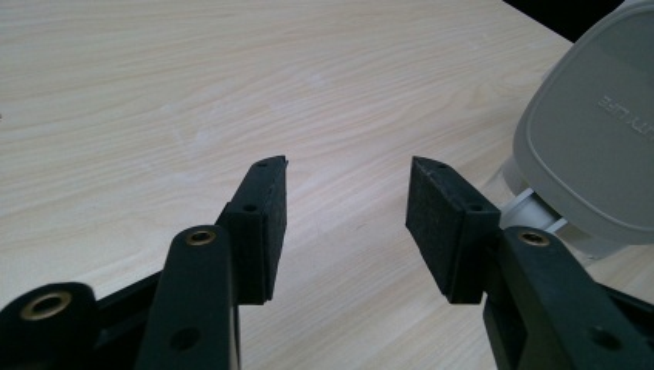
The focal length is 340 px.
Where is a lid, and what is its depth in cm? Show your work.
Pixel: (593, 145)
Edge pixels: (583, 34), (583, 230)
Size in the image = 230 - 34 = 196 px
Physical size: about 8.1 cm
Distance from the camera = focal length * physical size / size in the image = 340 * 8.1 / 196 = 14.1 cm
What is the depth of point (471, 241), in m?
0.08
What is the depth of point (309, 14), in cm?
42.1
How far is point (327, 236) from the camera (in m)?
0.23
